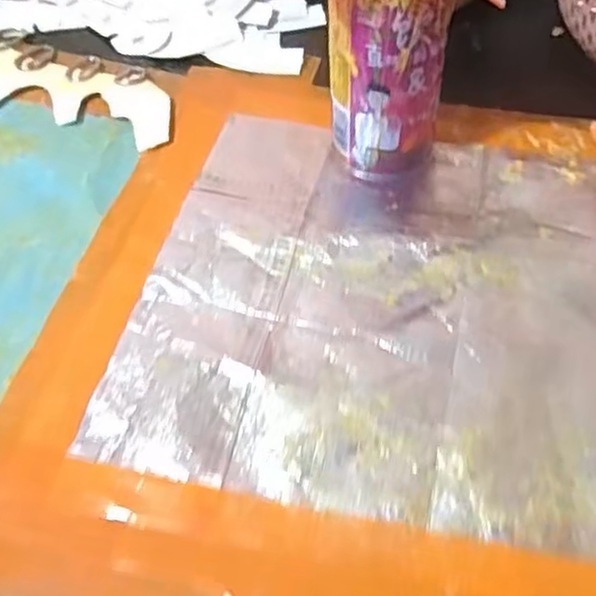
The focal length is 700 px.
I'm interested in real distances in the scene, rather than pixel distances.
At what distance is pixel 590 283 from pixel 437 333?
0.298 feet

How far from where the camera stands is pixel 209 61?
0.491m

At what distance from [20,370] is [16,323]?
0.029 meters

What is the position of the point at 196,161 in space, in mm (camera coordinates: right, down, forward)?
(-61, -83, 433)

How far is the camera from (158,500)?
31.0 cm

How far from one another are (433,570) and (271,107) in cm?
30.8

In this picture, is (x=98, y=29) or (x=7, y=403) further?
(x=98, y=29)

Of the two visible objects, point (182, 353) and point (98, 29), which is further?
point (98, 29)

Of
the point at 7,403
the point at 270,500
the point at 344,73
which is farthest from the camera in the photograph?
the point at 344,73

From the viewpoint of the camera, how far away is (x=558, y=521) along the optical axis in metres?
0.295

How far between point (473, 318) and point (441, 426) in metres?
0.064

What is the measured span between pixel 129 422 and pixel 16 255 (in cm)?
12.5

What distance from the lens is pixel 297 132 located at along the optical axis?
44.8 cm

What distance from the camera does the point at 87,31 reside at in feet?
1.701

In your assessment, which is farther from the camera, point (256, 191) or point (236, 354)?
point (256, 191)

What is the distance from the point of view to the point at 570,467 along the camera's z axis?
30.8 centimetres

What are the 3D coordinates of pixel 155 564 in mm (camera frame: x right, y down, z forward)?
(-60, 112, 298)

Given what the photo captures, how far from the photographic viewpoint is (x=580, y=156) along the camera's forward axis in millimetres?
421

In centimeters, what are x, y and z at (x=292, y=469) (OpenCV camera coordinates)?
(-0.2, 7.7, 31.4)

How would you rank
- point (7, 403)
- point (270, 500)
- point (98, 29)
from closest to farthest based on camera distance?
point (270, 500), point (7, 403), point (98, 29)

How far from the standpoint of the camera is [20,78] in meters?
0.484

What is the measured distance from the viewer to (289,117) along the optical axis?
461mm

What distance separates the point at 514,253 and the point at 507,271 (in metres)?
0.015
